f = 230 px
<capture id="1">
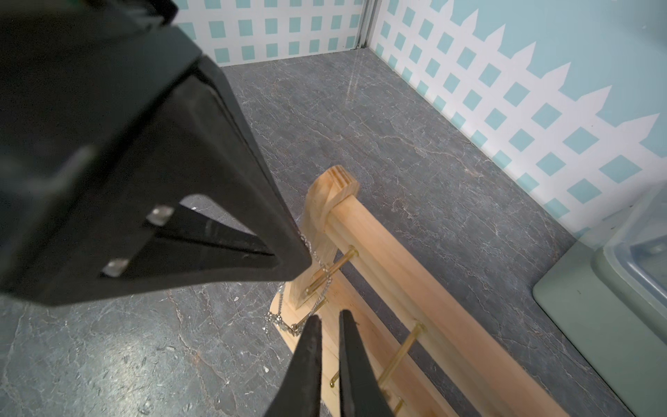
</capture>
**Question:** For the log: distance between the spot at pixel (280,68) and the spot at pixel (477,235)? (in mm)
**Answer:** 494

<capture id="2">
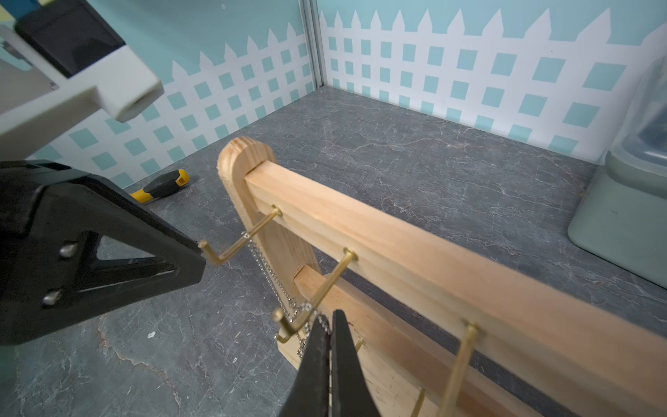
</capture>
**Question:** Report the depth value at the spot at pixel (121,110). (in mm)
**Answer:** 126

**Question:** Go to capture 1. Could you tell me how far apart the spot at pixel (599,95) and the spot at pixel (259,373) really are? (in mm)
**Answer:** 572

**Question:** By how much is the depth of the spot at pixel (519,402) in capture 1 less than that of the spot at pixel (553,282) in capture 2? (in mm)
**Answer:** 156

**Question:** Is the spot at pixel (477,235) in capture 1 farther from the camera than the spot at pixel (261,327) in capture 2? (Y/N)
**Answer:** Y.

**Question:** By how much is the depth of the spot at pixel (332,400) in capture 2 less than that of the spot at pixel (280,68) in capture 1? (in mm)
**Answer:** 458

